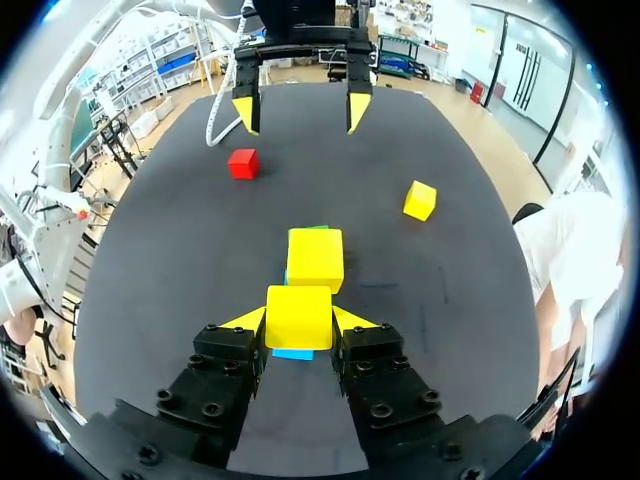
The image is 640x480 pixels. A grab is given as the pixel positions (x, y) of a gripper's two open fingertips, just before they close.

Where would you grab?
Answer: [[398, 196], [436, 213]]

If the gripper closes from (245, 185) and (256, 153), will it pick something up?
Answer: Yes

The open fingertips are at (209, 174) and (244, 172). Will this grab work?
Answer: No

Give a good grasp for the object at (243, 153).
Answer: [[227, 169], [265, 167]]

